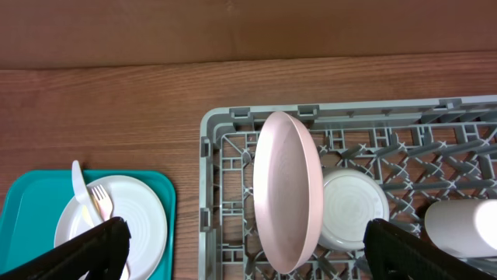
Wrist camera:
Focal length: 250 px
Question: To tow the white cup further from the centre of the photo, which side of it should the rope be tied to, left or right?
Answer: right

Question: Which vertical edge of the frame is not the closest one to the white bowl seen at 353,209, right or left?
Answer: left

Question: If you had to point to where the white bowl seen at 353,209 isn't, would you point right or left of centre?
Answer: left

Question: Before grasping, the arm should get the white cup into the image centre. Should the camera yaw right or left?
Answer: right

